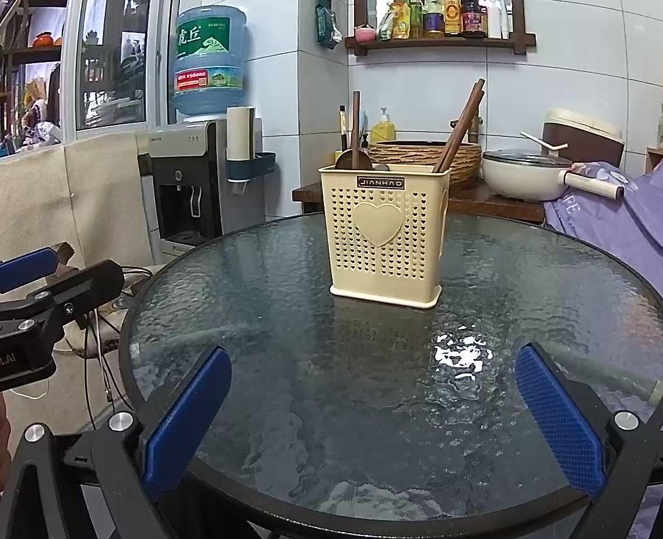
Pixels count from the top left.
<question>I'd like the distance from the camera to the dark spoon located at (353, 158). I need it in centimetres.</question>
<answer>42.2 centimetres</answer>
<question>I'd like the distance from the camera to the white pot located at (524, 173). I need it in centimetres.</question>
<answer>83.3 centimetres</answer>
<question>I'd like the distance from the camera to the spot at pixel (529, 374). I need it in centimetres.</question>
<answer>9.7 centimetres</answer>
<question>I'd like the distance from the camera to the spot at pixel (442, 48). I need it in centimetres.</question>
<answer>116.9 centimetres</answer>
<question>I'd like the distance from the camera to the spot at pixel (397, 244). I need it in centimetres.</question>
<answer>38.8 centimetres</answer>
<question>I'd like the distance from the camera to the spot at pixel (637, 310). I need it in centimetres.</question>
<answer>33.2 centimetres</answer>
